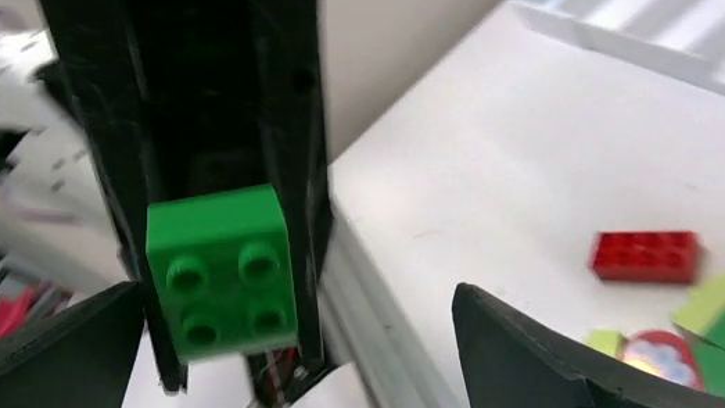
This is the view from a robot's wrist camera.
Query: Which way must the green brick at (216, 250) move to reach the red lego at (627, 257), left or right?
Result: right
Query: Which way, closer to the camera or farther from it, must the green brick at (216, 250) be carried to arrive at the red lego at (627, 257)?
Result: farther
